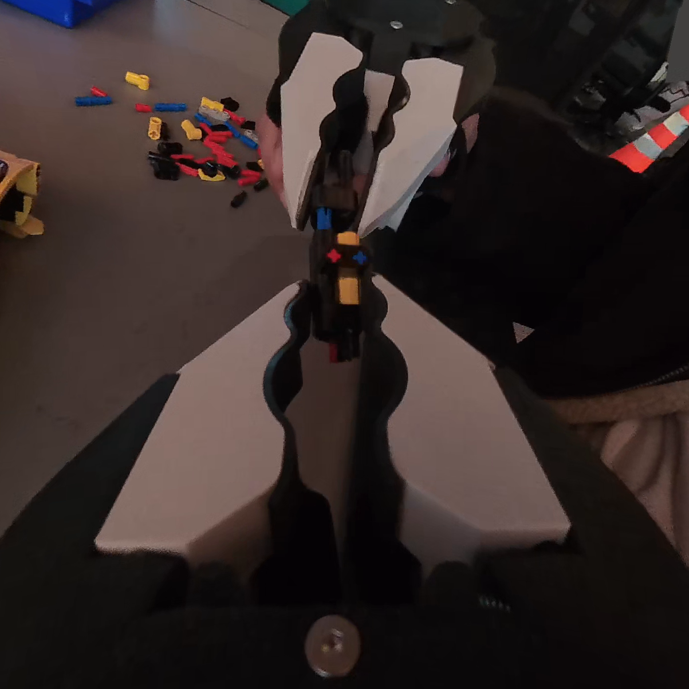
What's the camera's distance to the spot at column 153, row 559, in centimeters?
Somewhere near 6.3 cm.
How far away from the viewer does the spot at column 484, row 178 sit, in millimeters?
Around 302 mm.
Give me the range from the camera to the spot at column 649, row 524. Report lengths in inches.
About 2.7 in.
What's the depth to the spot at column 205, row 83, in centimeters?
Roughly 38.4 cm.
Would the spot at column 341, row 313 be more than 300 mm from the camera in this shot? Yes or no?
no
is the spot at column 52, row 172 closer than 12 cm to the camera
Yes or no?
no
